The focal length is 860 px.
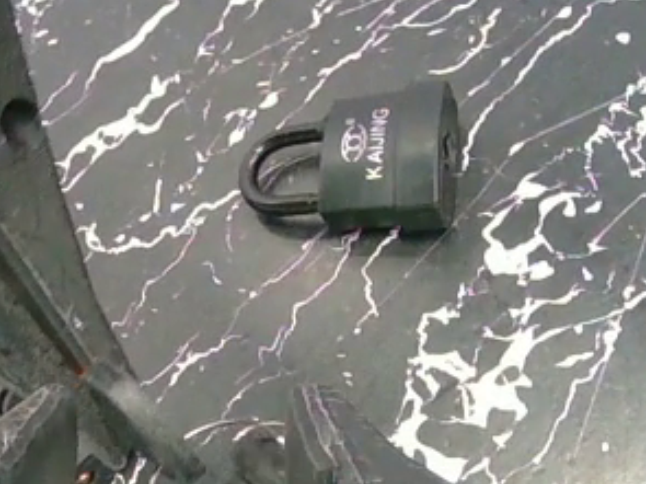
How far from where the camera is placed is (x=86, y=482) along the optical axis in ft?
1.07

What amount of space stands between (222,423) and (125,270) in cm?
8.9

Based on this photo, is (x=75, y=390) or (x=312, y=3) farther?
(x=312, y=3)

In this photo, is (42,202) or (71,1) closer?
(42,202)

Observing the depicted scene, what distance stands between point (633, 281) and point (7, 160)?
0.23m

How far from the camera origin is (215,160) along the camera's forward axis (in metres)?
0.39

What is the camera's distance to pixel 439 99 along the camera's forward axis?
0.33 metres

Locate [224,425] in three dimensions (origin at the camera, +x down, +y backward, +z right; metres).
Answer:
(0.071, -0.327, -0.038)

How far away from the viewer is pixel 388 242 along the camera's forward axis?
1.129 ft

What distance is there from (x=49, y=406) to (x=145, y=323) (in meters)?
0.24

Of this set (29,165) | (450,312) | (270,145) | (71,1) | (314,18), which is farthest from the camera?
(71,1)

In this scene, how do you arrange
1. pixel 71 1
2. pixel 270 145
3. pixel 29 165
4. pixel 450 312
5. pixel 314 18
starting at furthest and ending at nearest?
pixel 71 1 → pixel 314 18 → pixel 270 145 → pixel 450 312 → pixel 29 165

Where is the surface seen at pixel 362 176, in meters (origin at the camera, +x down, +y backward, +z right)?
(-0.024, -0.331, 0.014)

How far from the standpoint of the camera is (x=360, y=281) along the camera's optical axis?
0.34 m

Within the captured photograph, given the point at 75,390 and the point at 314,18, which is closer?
the point at 75,390

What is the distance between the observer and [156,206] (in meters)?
0.39

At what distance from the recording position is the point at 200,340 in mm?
347

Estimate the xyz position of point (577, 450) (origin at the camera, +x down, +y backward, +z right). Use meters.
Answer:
(0.069, -0.289, 0.083)

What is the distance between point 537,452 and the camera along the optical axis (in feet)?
0.96

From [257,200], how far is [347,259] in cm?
4.5

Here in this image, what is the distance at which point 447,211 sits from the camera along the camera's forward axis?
0.33 metres

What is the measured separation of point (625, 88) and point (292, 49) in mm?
144

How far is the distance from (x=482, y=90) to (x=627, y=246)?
0.09 m
